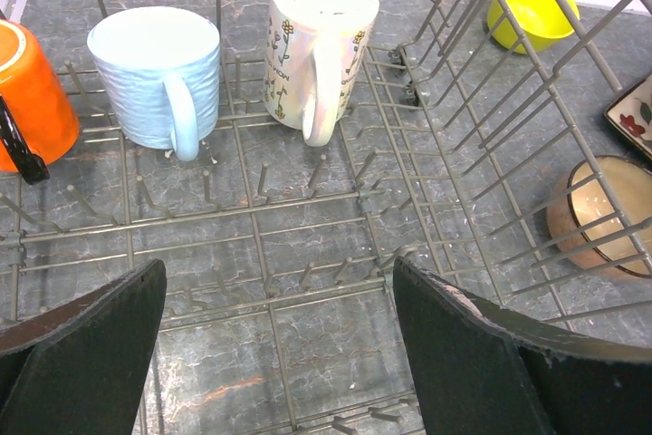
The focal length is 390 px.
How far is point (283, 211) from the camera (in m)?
0.401
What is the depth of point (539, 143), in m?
0.482
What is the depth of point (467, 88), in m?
0.498
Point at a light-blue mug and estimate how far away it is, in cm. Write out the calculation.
Pixel: (156, 43)
Edges: (103, 83), (218, 83)
Apparent size = 218 − 103 = 115 px
True size ≈ 8.9 cm
Depth = focal length × true size ÷ apparent size = 390 × 8.9 ÷ 115 = 30.2 cm
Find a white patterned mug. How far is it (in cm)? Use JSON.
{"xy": [318, 35], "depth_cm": 29.4}
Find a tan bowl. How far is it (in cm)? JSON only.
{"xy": [589, 206], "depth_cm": 43.3}
